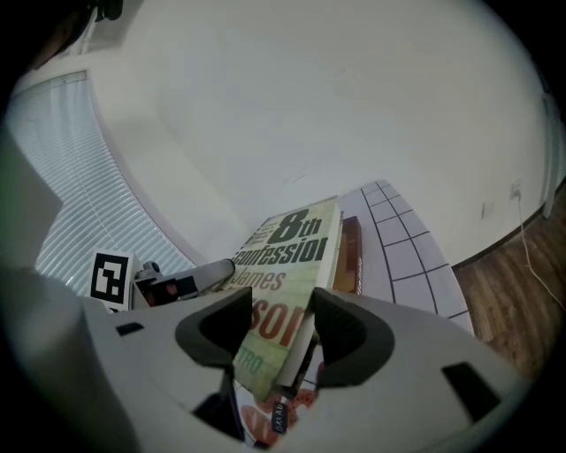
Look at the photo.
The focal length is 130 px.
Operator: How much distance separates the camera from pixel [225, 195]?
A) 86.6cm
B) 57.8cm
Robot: B
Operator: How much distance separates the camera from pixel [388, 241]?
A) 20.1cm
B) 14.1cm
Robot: A
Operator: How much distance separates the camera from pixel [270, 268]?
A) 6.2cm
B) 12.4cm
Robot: B
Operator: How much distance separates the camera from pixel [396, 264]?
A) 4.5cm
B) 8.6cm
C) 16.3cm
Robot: C
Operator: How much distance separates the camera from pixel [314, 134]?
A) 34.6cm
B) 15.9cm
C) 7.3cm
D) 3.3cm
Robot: A
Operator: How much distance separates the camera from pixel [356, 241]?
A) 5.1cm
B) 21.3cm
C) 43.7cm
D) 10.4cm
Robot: B
